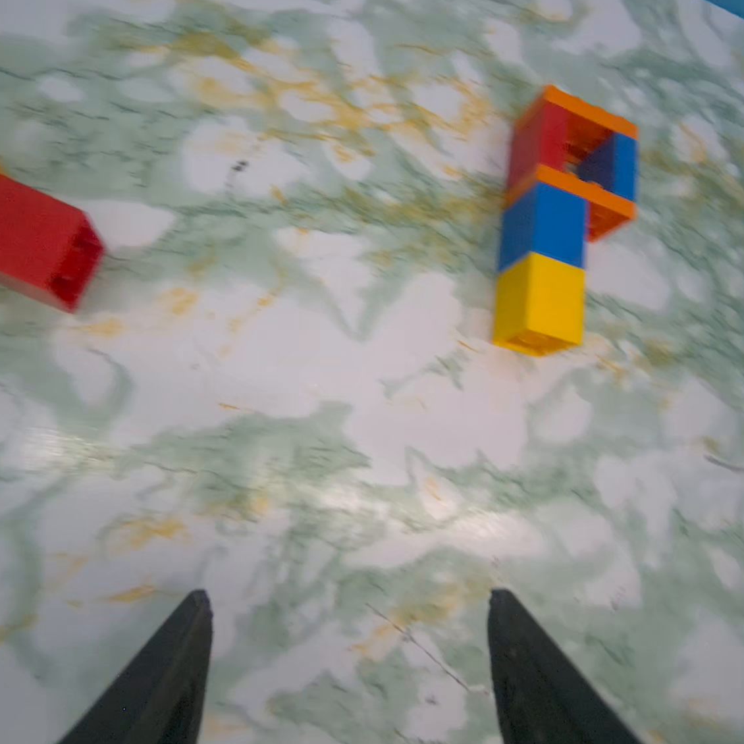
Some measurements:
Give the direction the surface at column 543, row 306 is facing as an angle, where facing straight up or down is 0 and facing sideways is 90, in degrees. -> 4°.
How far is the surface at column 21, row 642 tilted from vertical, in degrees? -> 90°.
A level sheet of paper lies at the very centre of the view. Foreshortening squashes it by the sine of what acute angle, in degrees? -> 68°.
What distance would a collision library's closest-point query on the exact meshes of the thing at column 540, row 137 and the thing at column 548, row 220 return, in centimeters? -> 1.2 cm.
